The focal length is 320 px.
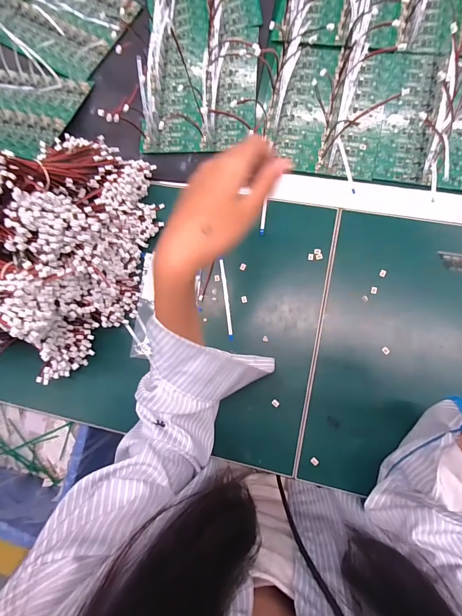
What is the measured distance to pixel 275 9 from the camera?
47.9 cm

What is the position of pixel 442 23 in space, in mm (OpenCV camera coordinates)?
(295, -396, 440)

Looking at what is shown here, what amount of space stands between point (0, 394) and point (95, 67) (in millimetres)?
521

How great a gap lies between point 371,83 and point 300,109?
10.2 centimetres

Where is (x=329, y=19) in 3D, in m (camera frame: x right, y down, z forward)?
(0.145, -0.427, 0.467)

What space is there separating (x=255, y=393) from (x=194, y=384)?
0.402 feet

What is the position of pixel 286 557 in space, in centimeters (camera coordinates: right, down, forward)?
(4.9, 21.9, 27.7)

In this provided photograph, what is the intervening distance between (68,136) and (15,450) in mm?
680

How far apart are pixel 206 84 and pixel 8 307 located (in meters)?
0.387

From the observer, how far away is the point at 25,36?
51.9cm

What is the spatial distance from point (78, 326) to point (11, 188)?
178 millimetres

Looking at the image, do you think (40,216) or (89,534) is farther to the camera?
(40,216)

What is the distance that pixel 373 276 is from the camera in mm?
402

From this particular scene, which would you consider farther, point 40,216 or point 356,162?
point 356,162

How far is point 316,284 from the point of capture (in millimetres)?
413

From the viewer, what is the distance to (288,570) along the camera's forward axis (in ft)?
0.858

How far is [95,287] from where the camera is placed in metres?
0.395

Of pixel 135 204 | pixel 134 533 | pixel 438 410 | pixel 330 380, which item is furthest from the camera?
pixel 135 204

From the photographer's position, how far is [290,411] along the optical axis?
393 mm

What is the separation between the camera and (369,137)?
0.430 m

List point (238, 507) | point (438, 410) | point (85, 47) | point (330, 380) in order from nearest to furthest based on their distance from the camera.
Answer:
point (238, 507)
point (438, 410)
point (330, 380)
point (85, 47)

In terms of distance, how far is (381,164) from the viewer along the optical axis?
422mm

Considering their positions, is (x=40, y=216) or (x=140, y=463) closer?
(x=140, y=463)
